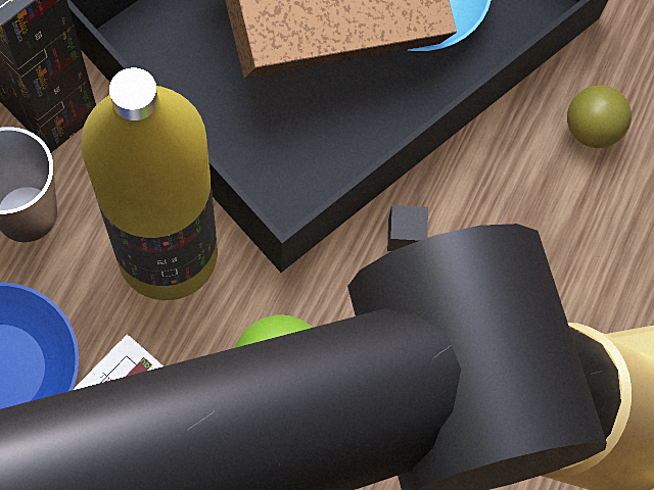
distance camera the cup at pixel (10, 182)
108.1cm
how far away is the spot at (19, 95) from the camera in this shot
103.1cm
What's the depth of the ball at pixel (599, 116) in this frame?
109.2cm
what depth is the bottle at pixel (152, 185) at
84.5cm
